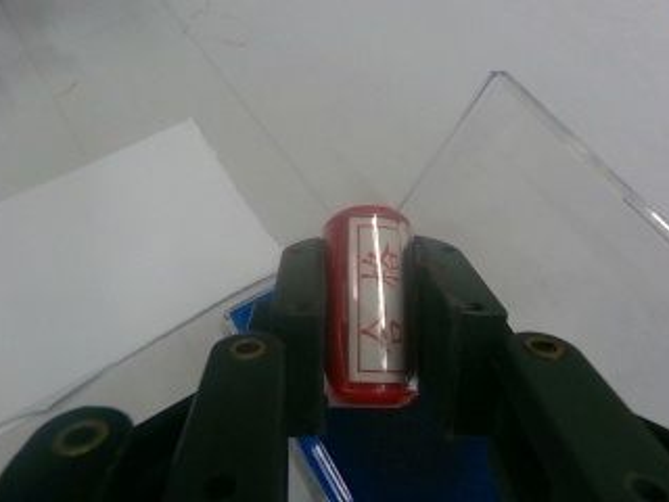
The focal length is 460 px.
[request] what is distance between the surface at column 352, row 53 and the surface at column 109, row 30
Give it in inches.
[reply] Around 6.2 inches.
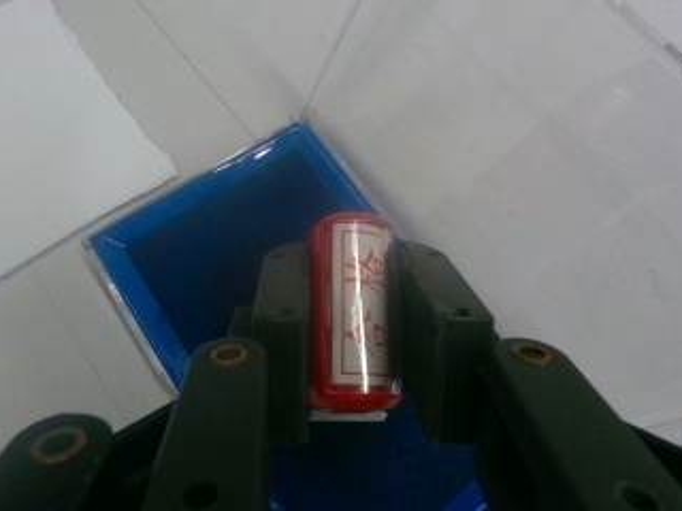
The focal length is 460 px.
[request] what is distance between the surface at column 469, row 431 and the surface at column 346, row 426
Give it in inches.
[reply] Around 2.4 inches.
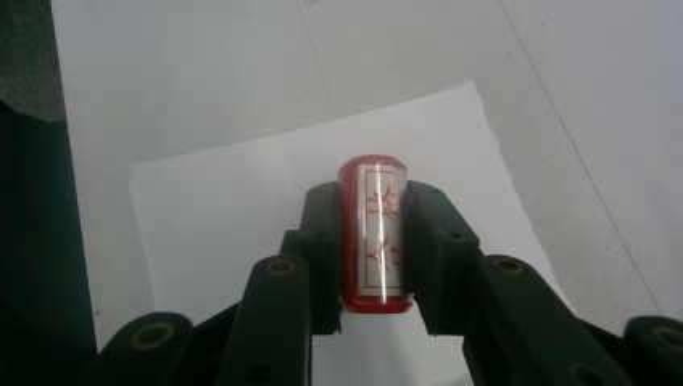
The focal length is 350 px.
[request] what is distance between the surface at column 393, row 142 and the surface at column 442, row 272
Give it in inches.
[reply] Around 3.1 inches.
